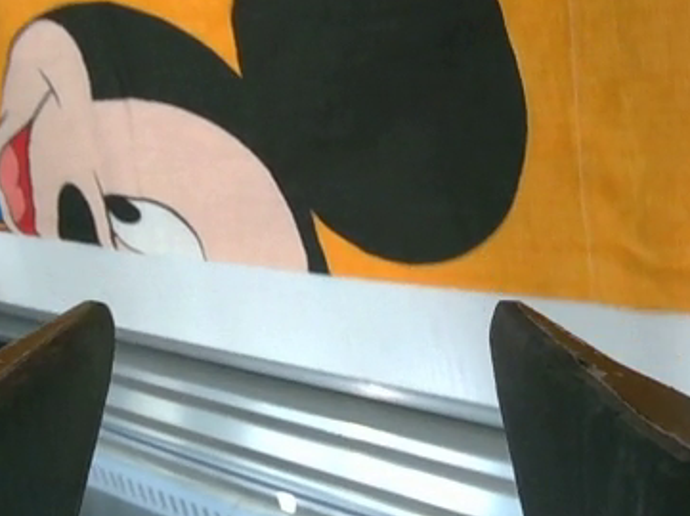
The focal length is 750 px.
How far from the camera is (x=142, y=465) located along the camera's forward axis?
21.40 inches

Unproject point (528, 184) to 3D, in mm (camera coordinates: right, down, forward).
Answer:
(70, -29, 289)

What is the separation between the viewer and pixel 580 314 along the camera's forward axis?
30.6cm

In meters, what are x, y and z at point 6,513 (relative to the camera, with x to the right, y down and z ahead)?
(-0.043, 0.033, 0.096)

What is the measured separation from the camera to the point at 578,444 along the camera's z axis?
0.343ft

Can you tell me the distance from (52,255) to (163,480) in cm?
17.7

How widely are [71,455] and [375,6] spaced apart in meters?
0.221

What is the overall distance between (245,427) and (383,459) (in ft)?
0.318

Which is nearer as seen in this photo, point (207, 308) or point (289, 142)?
point (289, 142)

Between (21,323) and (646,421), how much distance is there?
548mm

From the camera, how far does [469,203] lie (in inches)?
12.09

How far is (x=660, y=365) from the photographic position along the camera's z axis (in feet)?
0.976

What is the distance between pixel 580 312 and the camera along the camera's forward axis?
0.306m

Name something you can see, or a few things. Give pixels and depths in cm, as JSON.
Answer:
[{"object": "rail", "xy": [339, 411], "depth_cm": 41.1}]

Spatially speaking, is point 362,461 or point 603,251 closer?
point 603,251

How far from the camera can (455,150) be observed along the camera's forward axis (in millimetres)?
299

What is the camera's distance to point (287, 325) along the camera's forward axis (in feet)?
1.319

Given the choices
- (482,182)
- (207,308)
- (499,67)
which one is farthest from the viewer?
(207,308)
